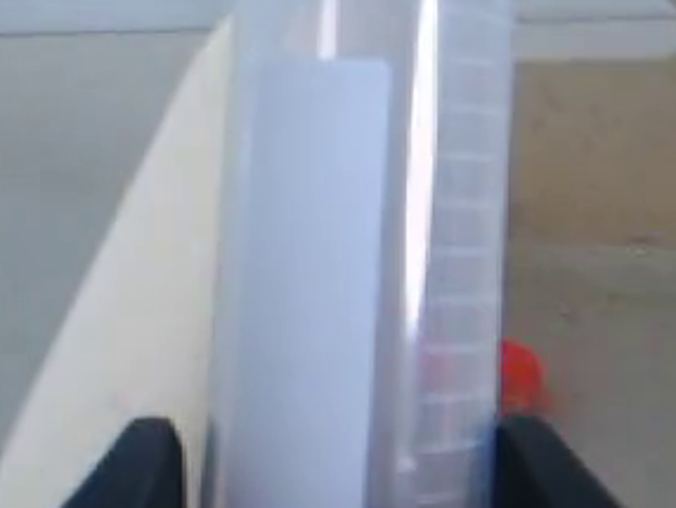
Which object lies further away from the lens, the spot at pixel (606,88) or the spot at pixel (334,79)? the spot at pixel (606,88)
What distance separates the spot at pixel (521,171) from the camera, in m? 0.383 m
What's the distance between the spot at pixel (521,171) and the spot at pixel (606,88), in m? 0.053 m
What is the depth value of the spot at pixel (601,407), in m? 0.370 m
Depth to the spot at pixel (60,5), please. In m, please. 0.585 m
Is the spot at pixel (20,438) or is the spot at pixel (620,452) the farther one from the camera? the spot at pixel (620,452)
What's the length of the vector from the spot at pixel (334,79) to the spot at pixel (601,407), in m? 0.284 m
